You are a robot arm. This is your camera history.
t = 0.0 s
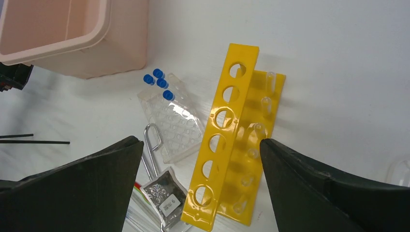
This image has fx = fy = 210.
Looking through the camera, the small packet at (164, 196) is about 33 centimetres away.
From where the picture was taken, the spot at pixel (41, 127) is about 46 centimetres away.
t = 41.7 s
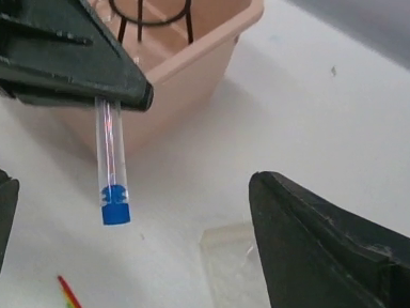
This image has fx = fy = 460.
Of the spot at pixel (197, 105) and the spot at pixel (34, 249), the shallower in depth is the spot at pixel (34, 249).
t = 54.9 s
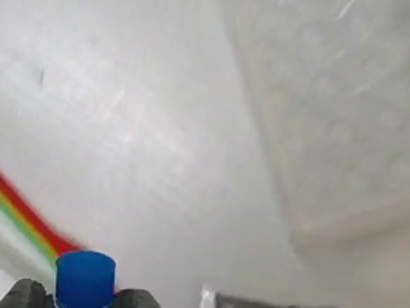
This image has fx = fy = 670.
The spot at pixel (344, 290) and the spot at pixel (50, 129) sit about 13 centimetres from each other.
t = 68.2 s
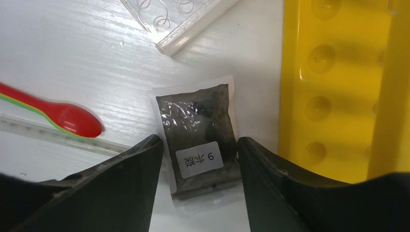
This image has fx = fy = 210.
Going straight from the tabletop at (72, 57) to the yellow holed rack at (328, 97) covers 17 centimetres.
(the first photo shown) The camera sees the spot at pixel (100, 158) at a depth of 10 centimetres.
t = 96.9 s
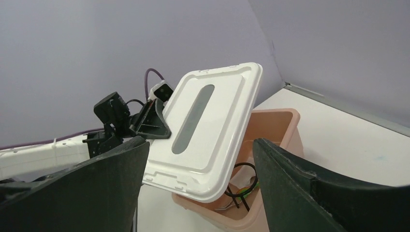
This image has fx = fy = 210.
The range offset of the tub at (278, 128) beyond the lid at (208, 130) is 19 centimetres.
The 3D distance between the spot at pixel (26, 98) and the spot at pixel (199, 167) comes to 65 centimetres.
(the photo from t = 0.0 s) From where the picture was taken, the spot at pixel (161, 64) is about 40 centimetres away.
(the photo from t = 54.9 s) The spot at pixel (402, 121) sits 27 centimetres from the camera.
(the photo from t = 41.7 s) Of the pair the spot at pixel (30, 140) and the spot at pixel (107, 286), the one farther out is the spot at pixel (30, 140).
